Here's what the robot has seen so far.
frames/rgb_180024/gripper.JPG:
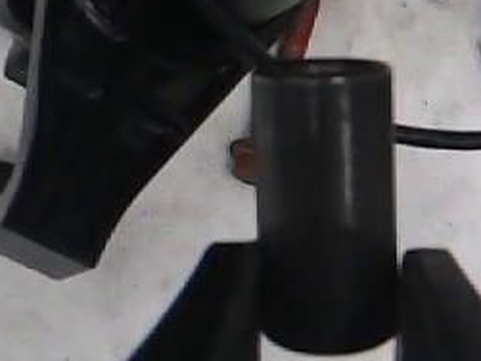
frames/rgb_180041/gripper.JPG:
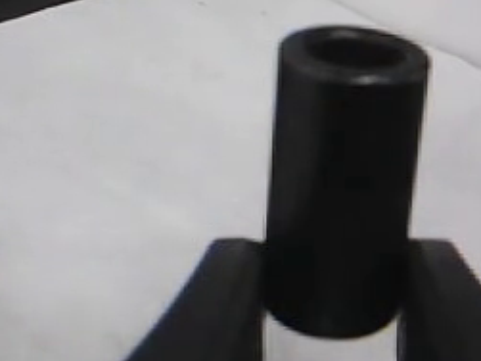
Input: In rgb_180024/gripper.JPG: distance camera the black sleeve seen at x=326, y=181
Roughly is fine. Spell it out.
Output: Eleven centimetres
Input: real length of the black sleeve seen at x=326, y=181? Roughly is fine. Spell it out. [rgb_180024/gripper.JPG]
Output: Four centimetres
